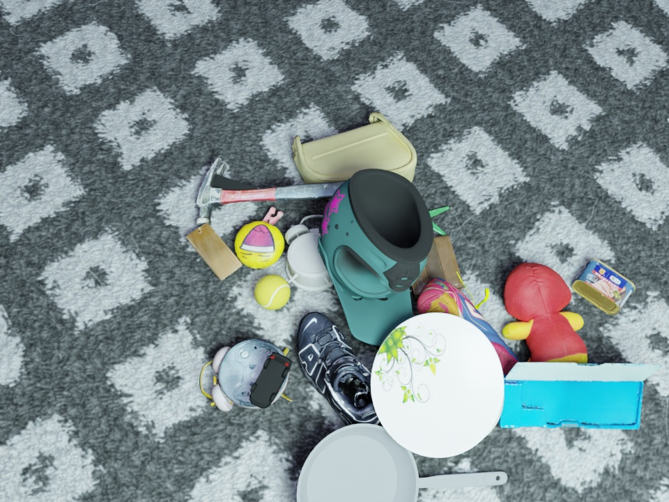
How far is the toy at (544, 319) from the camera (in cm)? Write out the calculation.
Edges: (540, 263), (540, 361)
Real size ≈ 17.8 cm
Size in the image = 361 − 263 = 98 px
Focal length ≈ 640 px
Distance from the camera = focal length × real size ÷ size in the image = 640 × 17.8 ÷ 98 = 116.2 cm
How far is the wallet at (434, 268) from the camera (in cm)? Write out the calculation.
Edges: (449, 236), (414, 294)
Real size ≈ 13.0 cm
Size in the image = √((449 − 414)² + (294 − 236)²) = 68 px
Distance from the camera = focal length × real size ÷ size in the image = 640 × 13.0 ÷ 68 = 122.4 cm
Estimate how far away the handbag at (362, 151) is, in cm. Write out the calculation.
Edges: (291, 150), (414, 148)
Real size ≈ 24.9 cm
Size in the image = √((414 − 291)² + (150 − 148)²) = 123 px
Distance from the camera = focal length × real size ÷ size in the image = 640 × 24.9 ÷ 123 = 129.6 cm
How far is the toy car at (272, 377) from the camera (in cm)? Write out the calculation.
Edges: (284, 355), (256, 406)
Real size ≈ 9.6 cm
Size in the image = √((284 − 256)² + (406 − 355)²) = 58 px
Distance from the camera = focal length × real size ÷ size in the image = 640 × 9.6 ÷ 58 = 105.9 cm
